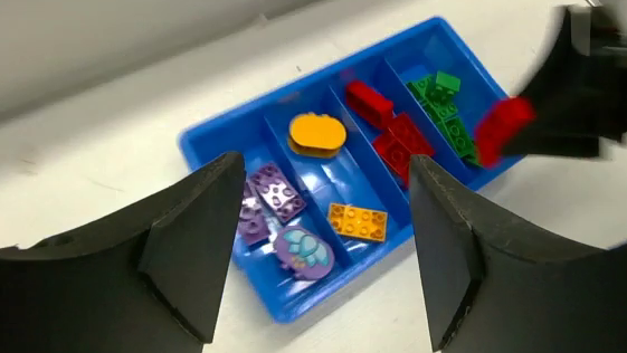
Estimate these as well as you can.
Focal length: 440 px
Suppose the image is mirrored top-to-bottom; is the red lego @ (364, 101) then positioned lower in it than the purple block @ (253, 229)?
yes
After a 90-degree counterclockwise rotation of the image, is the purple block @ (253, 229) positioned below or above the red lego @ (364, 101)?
below
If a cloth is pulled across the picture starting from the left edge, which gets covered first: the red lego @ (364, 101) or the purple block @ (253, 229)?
the purple block
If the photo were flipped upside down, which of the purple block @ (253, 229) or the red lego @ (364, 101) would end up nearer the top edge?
the purple block
